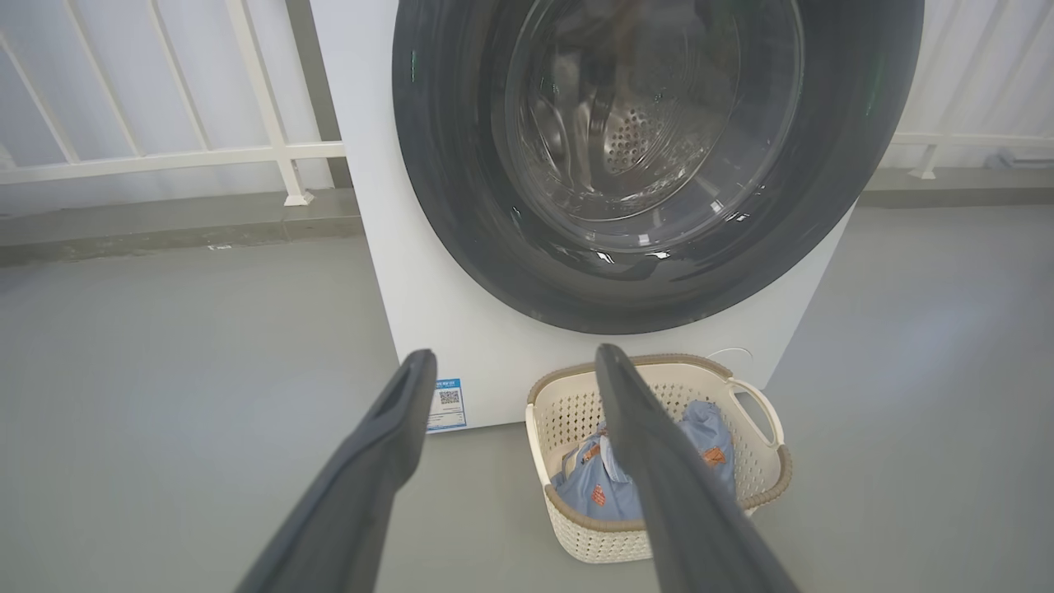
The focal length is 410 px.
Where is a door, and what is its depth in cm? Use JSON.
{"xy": [462, 206], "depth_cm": 37.9}
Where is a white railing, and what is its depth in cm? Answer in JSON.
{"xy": [165, 153], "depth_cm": 95.7}
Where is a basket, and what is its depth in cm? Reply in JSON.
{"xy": [767, 469], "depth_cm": 45.2}
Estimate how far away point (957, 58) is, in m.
1.083
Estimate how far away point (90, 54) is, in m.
0.802
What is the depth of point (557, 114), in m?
0.407
